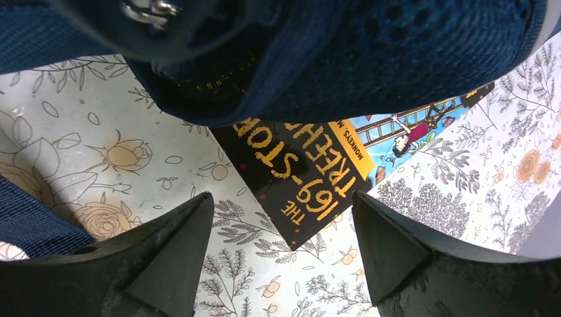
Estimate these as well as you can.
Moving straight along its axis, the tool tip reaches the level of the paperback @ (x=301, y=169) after 0.7 in.
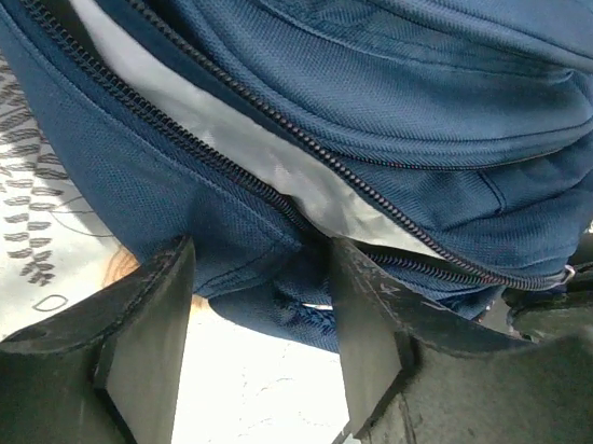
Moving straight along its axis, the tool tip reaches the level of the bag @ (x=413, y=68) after 1.6 in.
